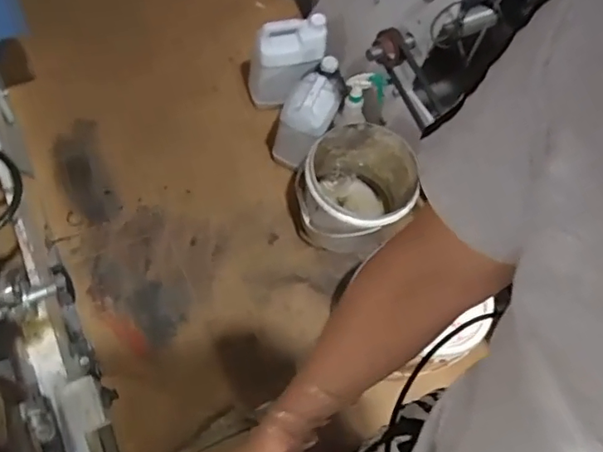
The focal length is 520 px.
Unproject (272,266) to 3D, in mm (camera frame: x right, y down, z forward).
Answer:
(-80, 107, 1389)

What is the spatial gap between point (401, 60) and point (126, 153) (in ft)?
2.460

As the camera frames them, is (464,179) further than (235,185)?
No

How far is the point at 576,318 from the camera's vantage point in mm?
195

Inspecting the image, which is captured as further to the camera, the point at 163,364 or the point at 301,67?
the point at 301,67

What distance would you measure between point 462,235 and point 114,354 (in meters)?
1.070

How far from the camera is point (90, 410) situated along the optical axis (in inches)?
36.56

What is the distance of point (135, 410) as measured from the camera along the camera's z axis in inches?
45.07

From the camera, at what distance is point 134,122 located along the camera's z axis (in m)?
1.530

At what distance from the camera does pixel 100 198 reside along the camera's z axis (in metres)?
1.370

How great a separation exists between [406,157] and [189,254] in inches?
23.60

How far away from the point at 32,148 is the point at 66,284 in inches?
34.03

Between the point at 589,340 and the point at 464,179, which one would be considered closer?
the point at 589,340

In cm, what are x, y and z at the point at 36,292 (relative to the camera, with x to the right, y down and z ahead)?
(-37.1, 9.3, 70.2)

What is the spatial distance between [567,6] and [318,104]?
3.645 ft

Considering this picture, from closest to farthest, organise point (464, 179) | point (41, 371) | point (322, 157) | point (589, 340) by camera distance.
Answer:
1. point (589, 340)
2. point (464, 179)
3. point (41, 371)
4. point (322, 157)

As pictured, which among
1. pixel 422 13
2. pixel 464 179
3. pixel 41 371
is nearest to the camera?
pixel 464 179

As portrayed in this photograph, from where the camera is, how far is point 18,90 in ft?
4.462

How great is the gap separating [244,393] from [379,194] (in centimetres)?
60.5

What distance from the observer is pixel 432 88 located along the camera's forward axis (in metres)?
1.675

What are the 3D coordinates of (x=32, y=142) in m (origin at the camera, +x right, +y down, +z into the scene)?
(-0.760, -0.236, 1.407)

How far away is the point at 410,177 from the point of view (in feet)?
4.344

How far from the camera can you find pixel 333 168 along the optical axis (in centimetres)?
140.8
